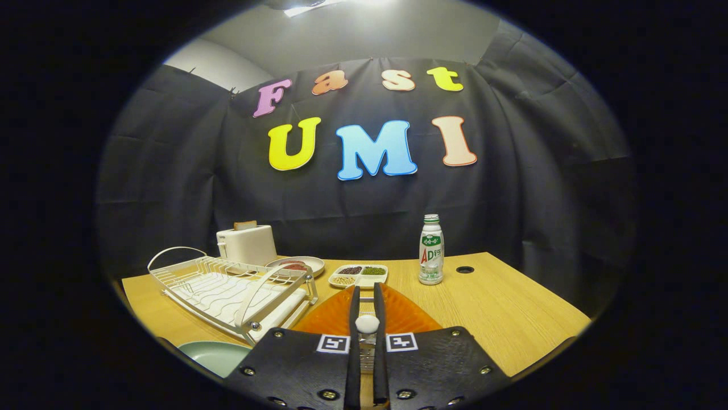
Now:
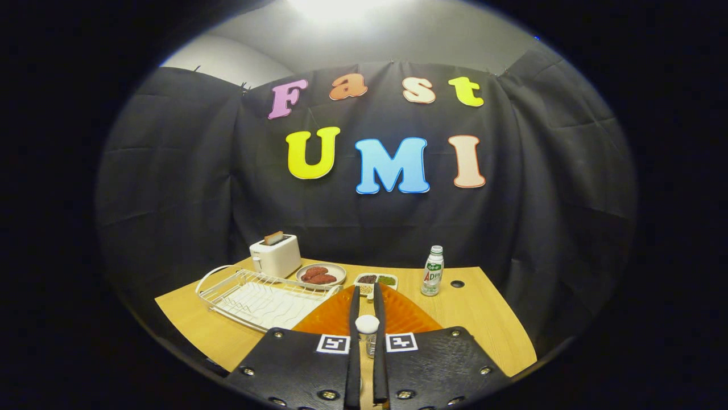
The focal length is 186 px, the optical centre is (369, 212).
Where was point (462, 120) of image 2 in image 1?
[443, 103]
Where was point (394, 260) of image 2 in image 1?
[385, 252]
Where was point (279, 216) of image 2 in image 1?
[258, 211]
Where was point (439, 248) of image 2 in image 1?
[433, 215]
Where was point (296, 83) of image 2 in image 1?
[281, 83]
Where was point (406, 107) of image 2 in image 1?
[386, 95]
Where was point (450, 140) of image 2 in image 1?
[434, 121]
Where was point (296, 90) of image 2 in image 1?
[280, 89]
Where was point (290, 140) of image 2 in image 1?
[272, 134]
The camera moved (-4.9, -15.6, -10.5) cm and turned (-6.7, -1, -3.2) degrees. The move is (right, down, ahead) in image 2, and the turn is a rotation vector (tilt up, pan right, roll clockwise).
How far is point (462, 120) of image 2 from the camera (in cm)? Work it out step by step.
Match in image 1: (443, 103)
Lens distortion: too large to triangulate
Depth by eye ≈ 75.6 cm
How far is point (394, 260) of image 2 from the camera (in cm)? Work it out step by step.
Match in image 1: (385, 252)
Lens distortion: too large to triangulate
Depth by eye ≈ 89.5 cm
